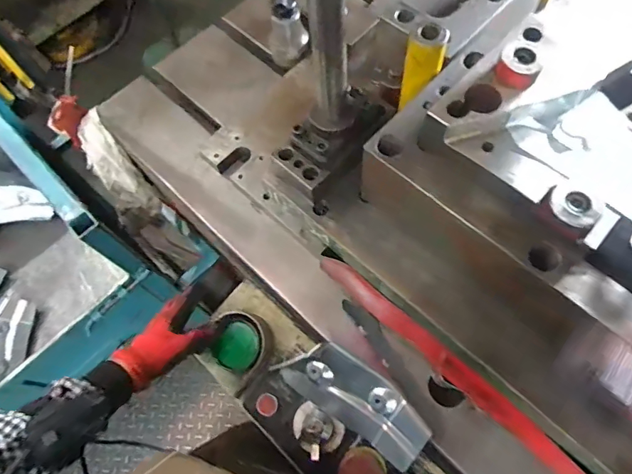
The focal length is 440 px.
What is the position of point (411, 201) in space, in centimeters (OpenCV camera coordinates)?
(10.5, -4.0, 48.6)

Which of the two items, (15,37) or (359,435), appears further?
(15,37)

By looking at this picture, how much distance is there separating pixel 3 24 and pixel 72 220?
1.776 m

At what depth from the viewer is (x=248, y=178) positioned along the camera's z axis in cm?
70.6

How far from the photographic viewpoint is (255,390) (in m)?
0.625

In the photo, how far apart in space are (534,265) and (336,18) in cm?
27.8

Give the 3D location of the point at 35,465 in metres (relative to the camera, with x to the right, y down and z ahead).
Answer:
(-0.246, 0.201, 0.397)

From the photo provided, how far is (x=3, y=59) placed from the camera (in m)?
0.718

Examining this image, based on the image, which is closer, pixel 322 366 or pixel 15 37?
pixel 322 366

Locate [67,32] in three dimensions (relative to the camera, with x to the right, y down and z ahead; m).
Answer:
(-1.292, -1.064, 2.347)

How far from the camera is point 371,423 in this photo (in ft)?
1.878

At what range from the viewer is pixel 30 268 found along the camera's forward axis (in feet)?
3.847

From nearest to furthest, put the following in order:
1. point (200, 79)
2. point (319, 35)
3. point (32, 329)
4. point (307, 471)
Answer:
point (319, 35), point (307, 471), point (200, 79), point (32, 329)

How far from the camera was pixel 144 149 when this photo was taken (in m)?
0.817

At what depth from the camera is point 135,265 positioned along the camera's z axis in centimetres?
90.2

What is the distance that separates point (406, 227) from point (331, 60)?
0.195m

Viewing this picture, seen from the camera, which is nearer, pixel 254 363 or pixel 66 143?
pixel 254 363

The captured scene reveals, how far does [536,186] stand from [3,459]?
0.521m

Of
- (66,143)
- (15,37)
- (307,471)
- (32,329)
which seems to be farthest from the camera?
(15,37)

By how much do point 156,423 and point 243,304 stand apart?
839mm

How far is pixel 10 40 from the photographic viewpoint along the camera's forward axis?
2.049 m

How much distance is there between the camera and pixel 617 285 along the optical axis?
37.6 centimetres

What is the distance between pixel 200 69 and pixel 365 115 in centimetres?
50.2
